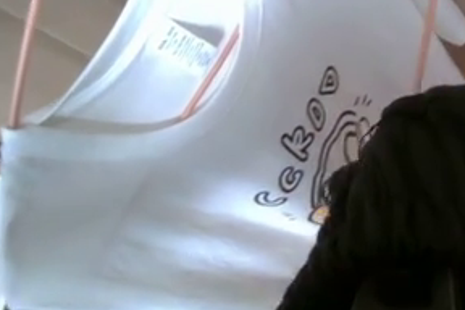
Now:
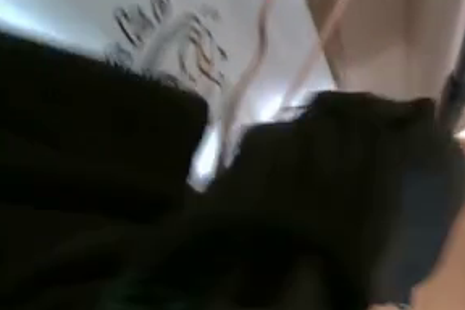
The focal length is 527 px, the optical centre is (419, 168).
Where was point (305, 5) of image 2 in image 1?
[450, 60]
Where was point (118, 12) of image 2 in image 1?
[284, 138]
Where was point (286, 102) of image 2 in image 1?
hidden
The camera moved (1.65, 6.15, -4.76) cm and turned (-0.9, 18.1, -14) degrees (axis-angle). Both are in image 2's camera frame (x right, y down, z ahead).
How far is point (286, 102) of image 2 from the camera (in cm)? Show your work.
Same point in image 1: hidden, so can't triangulate
Depth ≈ 95.3 cm
